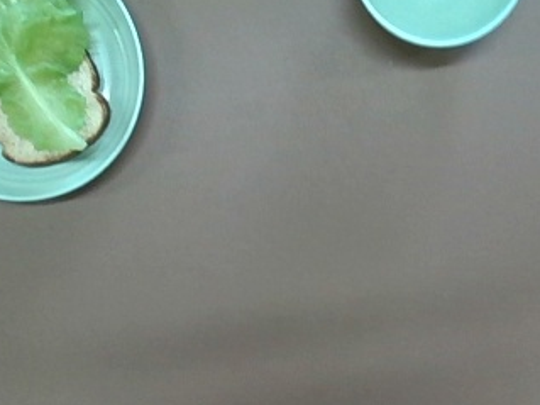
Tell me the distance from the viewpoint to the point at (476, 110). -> roughly 54.5 cm
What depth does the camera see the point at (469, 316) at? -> roughly 55.0 cm
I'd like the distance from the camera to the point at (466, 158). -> roughly 54.7 cm
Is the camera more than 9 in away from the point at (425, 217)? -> yes
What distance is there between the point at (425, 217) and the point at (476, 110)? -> roughly 9.8 cm
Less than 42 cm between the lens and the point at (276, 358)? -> no
